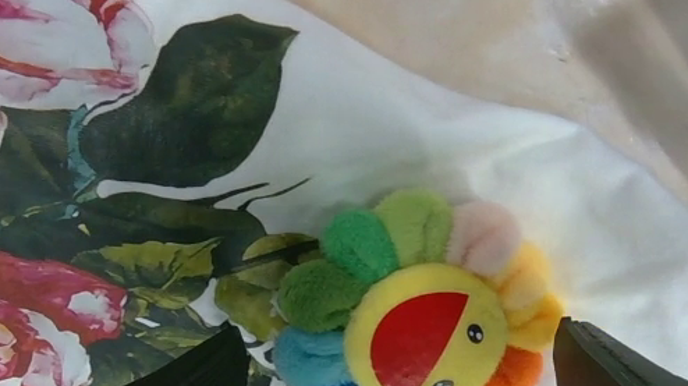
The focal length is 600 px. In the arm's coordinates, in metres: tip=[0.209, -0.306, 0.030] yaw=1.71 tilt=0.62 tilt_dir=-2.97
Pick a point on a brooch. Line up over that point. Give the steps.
Brooch: at (417, 329)
Where the gripper would land: (408, 337)
Offset right in the picture ≈ 0.003 m
Offset up in the picture ≈ 0.004 m
Picture right, in the arm's axes = (cos(yaw), sin(yaw)) = (cos(1.71), sin(1.71)) = (-0.139, 0.990)
Picture up, in the arm's axes = (-sin(yaw), cos(yaw)) = (-0.990, -0.139)
Move = offset right × picture right + offset up × picture up = 0.003 × (-0.139, 0.990) + 0.004 × (-0.990, -0.139) = (-0.004, 0.002) m
Target = tip + move = (0.209, -0.306) + (-0.004, 0.002) = (0.205, -0.304) m
Length of the move = √((-0.004)² + 0.002²) = 0.004 m
Already lined up (within 0.02 m)? 0.004 < 0.02, so yes
